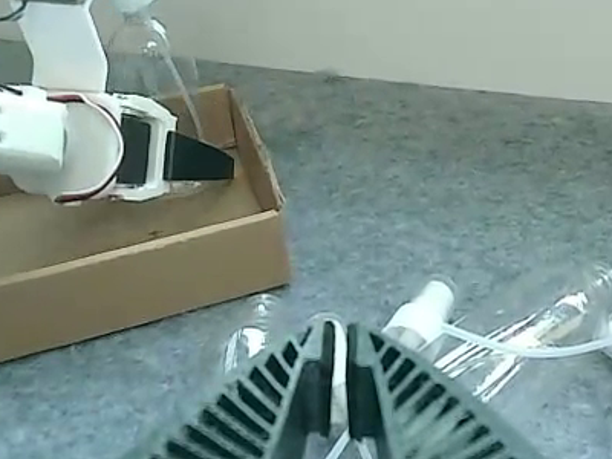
Operator: How far back from the lens is the box located at (95, 274)?
Robot: 11.7in
Operator: How far back from the lens is the spot at (560, 302)?
Robot: 11.5in
Operator: How far back from the lens is the spot at (589, 98)?
Robot: 17.2in
Operator: How far back from the lens is the spot at (225, 409)?
Robot: 4.3in
Operator: How far back from the lens is the spot at (158, 143)?
Robot: 13.2in
Operator: How far back from the lens is the spot at (283, 159)?
Robot: 16.8in
Operator: Between the spot at (242, 458) and the spot at (202, 138), which is nearer the lens?
Robot: the spot at (242, 458)
Operator: Next, the distance between the spot at (225, 409) and the box located at (95, 274).
Robot: 8.0in
